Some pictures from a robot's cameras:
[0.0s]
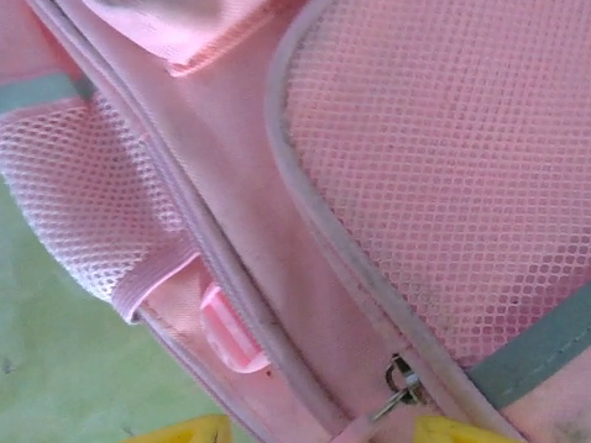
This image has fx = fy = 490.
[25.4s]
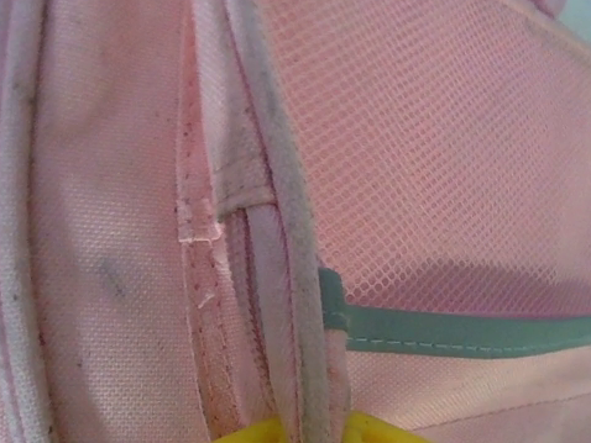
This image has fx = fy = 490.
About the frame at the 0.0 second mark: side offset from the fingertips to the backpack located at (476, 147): Right 33 millimeters.
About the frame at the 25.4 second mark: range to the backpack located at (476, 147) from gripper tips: 77 millimeters.
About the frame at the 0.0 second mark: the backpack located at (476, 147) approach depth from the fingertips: 35 millimeters.
